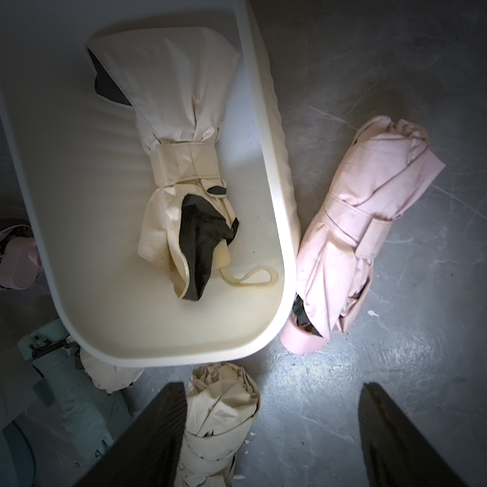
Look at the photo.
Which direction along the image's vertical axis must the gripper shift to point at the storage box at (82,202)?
up
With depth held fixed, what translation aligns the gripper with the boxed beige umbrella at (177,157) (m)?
left 0.075, up 0.039
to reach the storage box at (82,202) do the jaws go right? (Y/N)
N
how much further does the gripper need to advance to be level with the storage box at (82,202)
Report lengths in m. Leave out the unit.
0.133
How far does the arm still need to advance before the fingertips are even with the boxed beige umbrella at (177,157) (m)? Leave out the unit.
0.172
